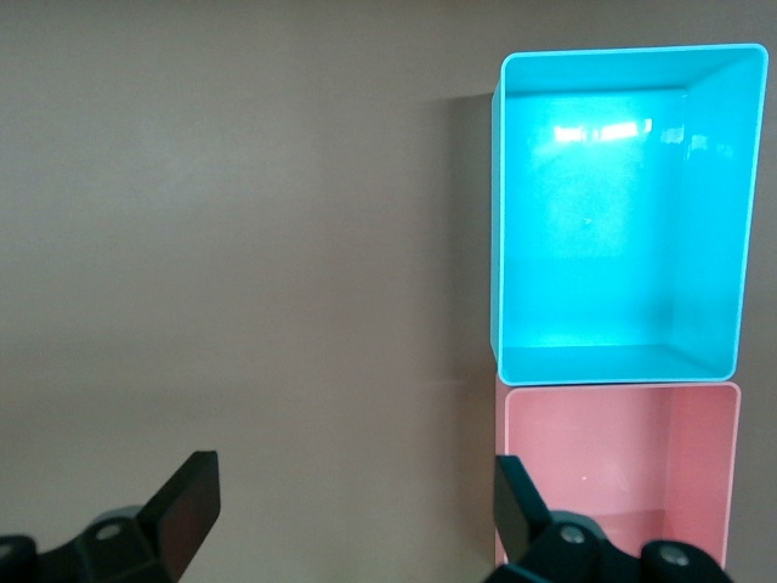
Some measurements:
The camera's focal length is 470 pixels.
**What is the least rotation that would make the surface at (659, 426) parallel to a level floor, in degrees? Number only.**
0

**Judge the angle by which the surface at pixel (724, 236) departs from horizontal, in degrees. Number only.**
86

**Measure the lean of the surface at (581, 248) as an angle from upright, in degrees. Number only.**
89

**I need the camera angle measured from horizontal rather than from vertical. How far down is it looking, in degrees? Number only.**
81

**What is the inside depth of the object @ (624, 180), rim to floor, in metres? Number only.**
0.095

